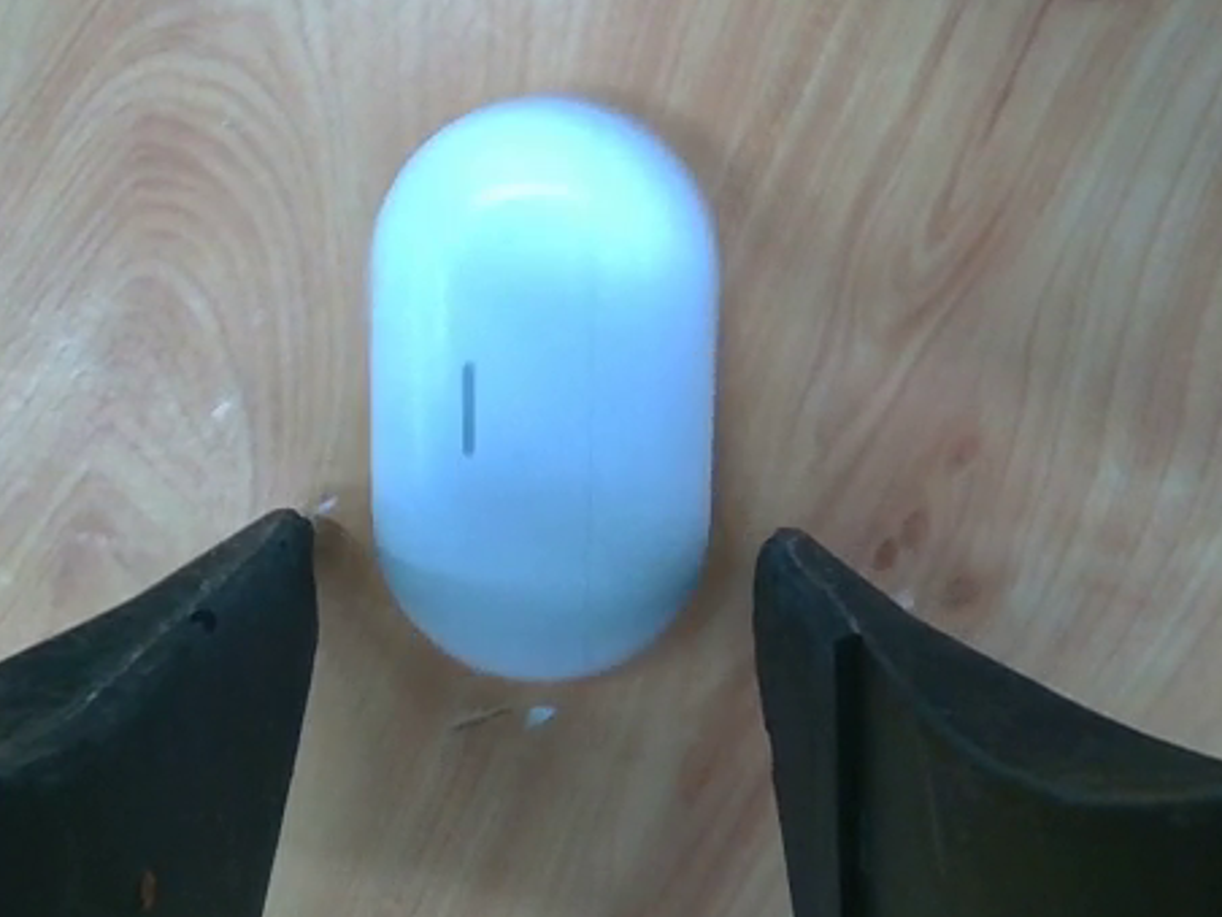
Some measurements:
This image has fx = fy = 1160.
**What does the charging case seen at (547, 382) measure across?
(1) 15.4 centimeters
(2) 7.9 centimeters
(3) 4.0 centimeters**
3

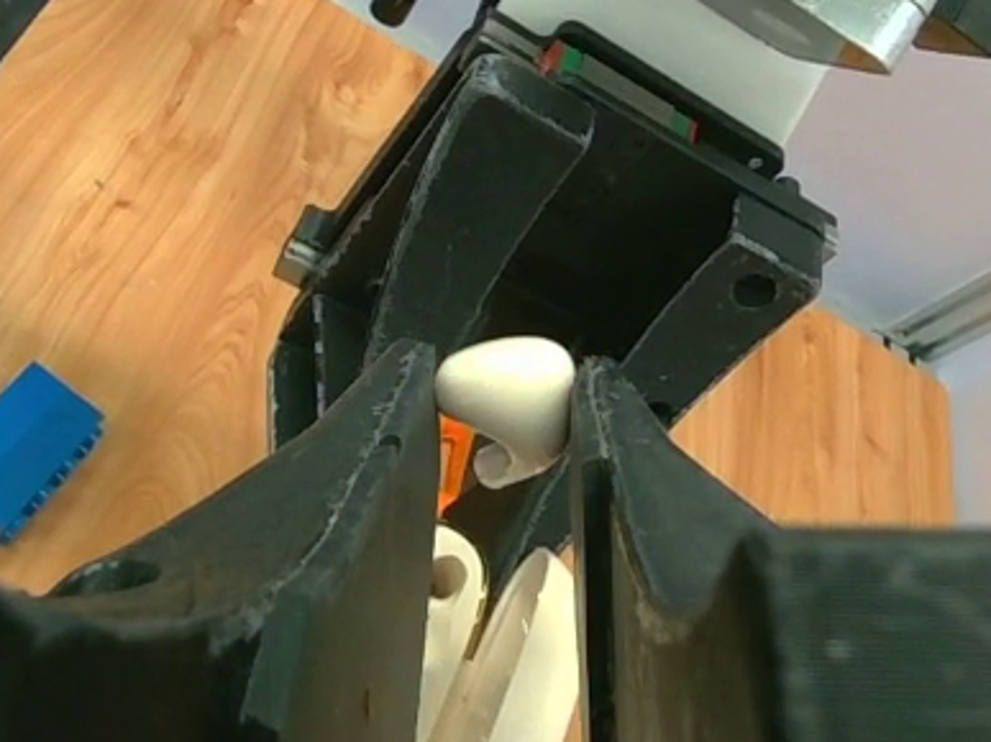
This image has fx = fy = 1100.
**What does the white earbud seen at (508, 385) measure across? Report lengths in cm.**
1.5 centimeters

